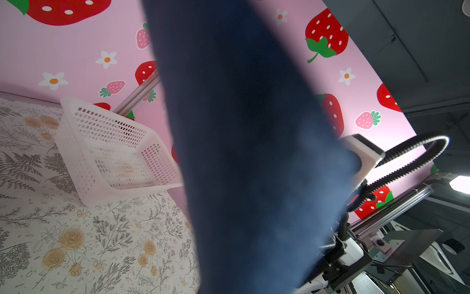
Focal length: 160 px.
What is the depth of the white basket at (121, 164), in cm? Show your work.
Physical span ≈ 31.5 cm
Edge pixels: (63, 159), (155, 132)
Apparent span = √((155 - 63)² + (159 - 132)²) = 96 px
Distance from the camera = focal length · physical span / apparent span = 160 · 31.5 / 96 = 52.5 cm
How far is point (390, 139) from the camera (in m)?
0.655
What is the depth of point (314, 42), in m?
0.648
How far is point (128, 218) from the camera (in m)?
0.454
